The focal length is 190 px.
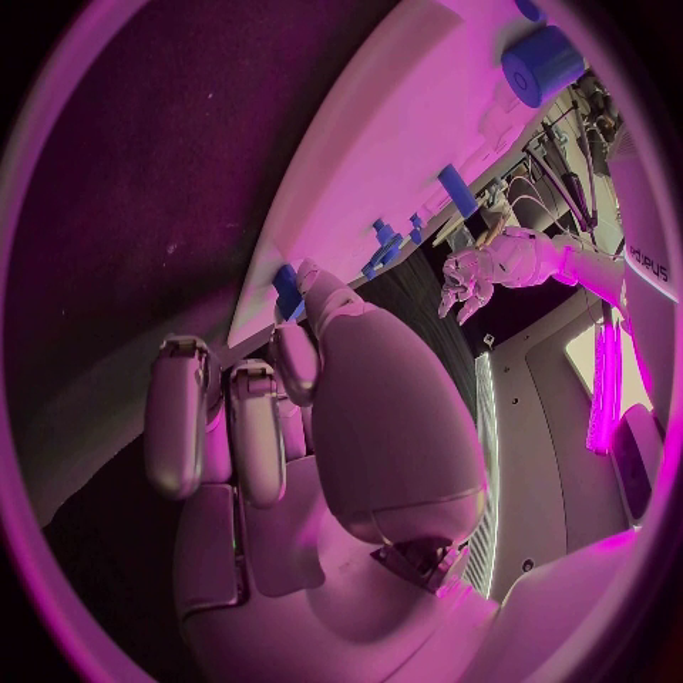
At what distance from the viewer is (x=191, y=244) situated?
0.061m

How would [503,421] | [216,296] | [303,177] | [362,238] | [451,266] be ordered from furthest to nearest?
[503,421]
[451,266]
[362,238]
[216,296]
[303,177]

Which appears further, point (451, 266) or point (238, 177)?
point (451, 266)

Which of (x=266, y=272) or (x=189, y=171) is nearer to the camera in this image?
(x=189, y=171)

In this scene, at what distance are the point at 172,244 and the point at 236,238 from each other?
3.2cm

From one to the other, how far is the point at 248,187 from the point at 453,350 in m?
2.339

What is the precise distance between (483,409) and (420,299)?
4.382 ft

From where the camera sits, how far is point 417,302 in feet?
5.623

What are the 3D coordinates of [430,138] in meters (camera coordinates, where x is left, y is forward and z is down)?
(-0.047, 0.069, -0.082)

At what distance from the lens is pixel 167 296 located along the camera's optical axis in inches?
2.70

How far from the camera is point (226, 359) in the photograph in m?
0.192

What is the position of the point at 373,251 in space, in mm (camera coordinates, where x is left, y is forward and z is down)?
(-51, 249, -99)

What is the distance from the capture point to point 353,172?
0.211 ft

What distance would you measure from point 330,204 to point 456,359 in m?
2.316

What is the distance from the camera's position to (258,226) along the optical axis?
3.34 inches

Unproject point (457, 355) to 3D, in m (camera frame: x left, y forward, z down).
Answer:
(-1.430, 2.001, 0.129)

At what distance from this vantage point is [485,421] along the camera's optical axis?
1.671 meters

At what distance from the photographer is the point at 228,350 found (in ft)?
0.589

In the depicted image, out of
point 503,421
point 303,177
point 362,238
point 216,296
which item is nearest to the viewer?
point 303,177

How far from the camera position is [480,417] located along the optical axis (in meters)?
1.777

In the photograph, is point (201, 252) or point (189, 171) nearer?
point (189, 171)

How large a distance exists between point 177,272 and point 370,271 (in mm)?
275
